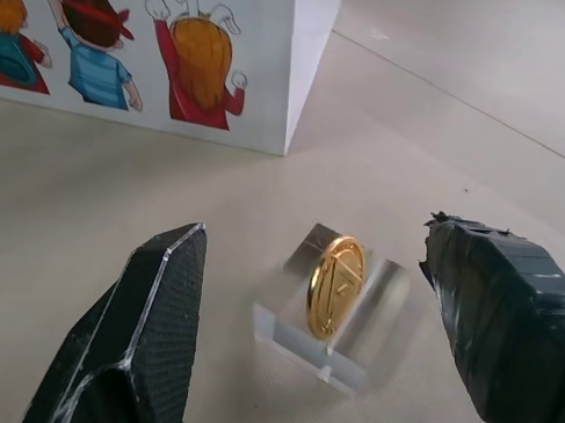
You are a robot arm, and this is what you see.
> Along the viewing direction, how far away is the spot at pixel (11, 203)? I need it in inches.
The camera is 5.7in from the spot at pixel (11, 203).
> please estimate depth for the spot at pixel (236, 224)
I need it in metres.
The camera is 0.145m from the spot at pixel (236, 224).
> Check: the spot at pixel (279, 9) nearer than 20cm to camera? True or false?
true
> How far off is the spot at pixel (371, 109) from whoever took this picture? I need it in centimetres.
18.9cm, roughly.
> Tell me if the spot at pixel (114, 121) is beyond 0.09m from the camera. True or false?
true
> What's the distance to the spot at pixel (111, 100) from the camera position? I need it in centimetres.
Around 16.3cm.
